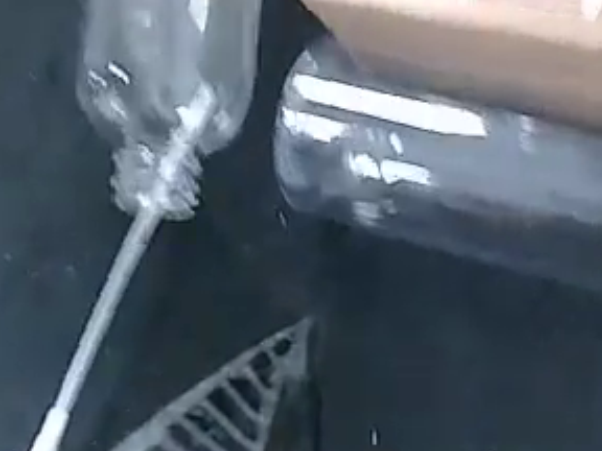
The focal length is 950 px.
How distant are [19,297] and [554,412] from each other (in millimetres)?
156

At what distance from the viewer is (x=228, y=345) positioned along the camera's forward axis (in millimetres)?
254

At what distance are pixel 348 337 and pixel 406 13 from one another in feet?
0.283

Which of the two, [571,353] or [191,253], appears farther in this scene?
[191,253]

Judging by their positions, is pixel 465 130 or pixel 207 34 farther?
pixel 207 34

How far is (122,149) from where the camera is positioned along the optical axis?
252 mm

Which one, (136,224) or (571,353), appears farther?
(136,224)

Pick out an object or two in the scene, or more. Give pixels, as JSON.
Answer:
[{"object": "clear bottle", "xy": [481, 191]}]

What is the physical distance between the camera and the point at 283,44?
0.266 m

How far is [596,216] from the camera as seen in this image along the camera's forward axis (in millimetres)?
204

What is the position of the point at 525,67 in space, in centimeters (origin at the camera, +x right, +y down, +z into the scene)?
(4.9, -3.5, 20.3)

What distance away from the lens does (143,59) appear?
24.7 centimetres

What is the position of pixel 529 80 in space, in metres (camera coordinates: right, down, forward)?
(0.051, -0.033, 0.208)

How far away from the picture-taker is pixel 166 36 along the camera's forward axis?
0.247 meters

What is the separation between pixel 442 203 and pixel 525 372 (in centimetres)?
4.5

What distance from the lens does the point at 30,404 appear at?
0.905ft

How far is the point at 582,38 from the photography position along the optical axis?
0.590 feet

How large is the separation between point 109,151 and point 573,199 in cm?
14.1
